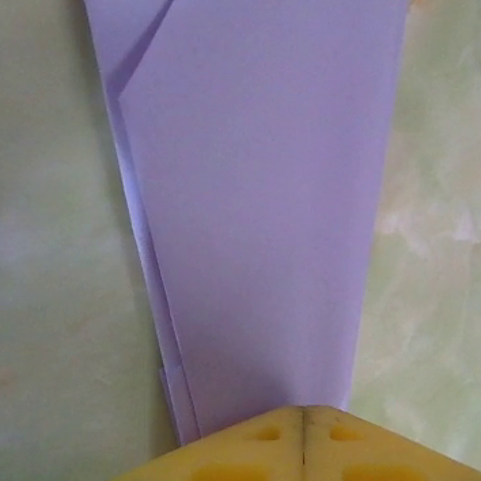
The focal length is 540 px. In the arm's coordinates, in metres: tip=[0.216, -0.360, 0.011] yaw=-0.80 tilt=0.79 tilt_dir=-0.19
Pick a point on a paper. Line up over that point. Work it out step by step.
Paper: at (272, 154)
Spot straight below the gripper: (303, 401)
Offset right in the image ≈ -0.010 m
Offset up in the image ≈ 0.043 m
Image right, in the arm's axes = (cos(yaw), sin(yaw)) = (cos(-0.80), sin(-0.80)) = (0.697, -0.717)
Image up, in the arm's axes = (-sin(yaw), cos(yaw)) = (0.717, 0.697)
Move = offset right × image right + offset up × image up = -0.010 × (0.697, -0.717) + 0.043 × (0.717, 0.697) = (0.024, 0.037) m
Goal = tip + move = (0.216, -0.360) + (0.024, 0.037) = (0.240, -0.323) m
Length of the move = √(0.024² + 0.037²) = 0.044 m
Lined up before the move (within 0.02 m)? 0.044 ≥ 0.02, so no
